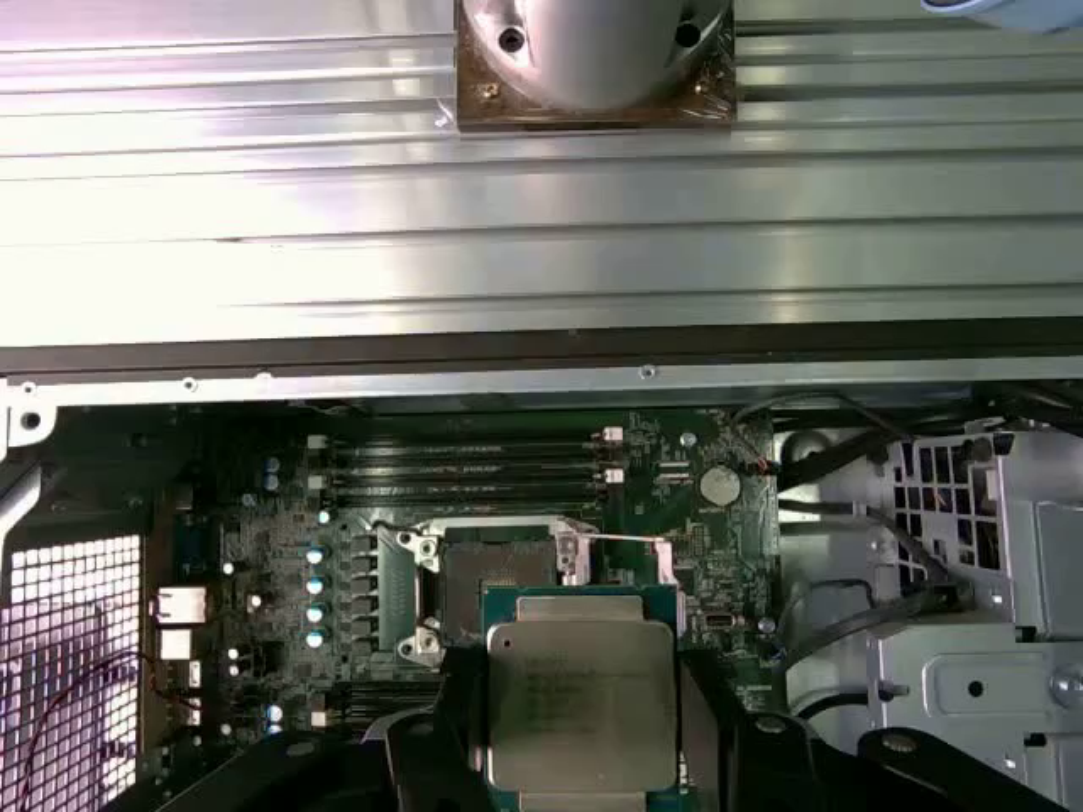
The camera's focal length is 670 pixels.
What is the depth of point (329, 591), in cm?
34.0
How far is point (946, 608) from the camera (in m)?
0.272
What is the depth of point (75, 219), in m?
0.388
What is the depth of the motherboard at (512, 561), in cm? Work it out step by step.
Real span ≈ 28.5 cm
Edges: (218, 582), (775, 544)
Span in the image = √((775 - 218)² + (582 - 544)²) = 558 px
Depth = focal length × real span / span in the image = 670 × 28.5 / 558 = 34.2 cm
